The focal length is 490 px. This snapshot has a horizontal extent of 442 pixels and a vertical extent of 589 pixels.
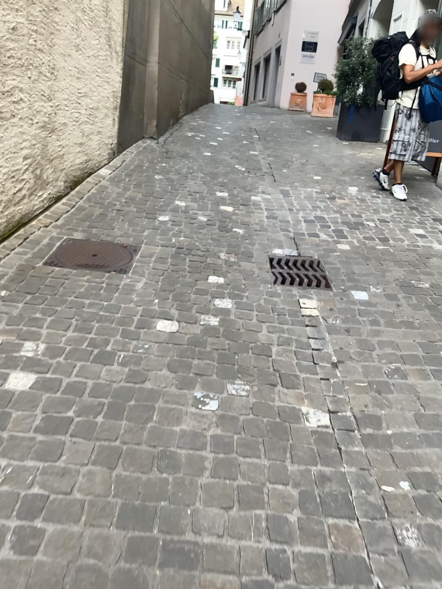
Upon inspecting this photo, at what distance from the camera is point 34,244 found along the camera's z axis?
3189mm

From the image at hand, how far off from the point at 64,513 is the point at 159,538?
11.1 inches

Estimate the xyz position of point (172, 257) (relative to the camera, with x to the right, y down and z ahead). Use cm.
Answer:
(-31, -20, 322)

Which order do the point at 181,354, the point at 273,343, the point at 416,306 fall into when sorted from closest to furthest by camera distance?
the point at 181,354 < the point at 273,343 < the point at 416,306

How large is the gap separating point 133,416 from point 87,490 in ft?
1.18

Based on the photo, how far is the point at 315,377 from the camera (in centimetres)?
220

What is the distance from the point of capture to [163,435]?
5.76 ft

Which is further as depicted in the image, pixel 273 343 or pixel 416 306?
pixel 416 306

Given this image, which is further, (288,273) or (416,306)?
(288,273)

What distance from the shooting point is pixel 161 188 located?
468 cm

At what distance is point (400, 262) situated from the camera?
3.50m

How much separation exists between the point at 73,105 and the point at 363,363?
121 inches

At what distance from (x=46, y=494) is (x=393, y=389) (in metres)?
1.46

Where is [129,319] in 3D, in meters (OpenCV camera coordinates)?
(-0.45, 0.16, 2.45)

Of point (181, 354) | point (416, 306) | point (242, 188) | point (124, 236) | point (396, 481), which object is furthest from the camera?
point (242, 188)

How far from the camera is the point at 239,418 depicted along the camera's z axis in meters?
1.88

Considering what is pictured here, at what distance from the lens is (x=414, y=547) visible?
1477 millimetres

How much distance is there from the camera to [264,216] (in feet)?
13.8

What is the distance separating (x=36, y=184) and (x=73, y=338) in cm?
163

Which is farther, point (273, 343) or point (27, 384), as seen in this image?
point (273, 343)

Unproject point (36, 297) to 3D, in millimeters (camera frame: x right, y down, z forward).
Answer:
(-945, 45, 2545)

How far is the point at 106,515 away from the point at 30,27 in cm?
299

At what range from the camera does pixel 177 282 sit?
2885mm
